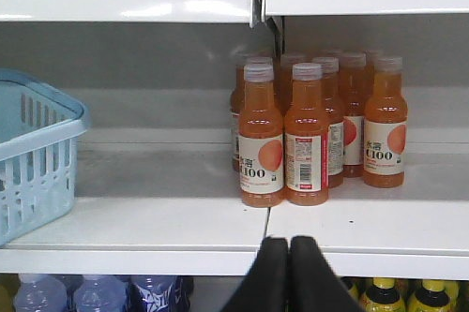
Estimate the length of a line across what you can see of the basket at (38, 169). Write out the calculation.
Actual size ≈ 20.2 cm
Edges: (38, 81), (38, 226)
Size in pixels = 226 - 81 = 145 px
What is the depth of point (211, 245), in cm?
56.6
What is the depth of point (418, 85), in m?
0.824
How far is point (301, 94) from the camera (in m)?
0.620
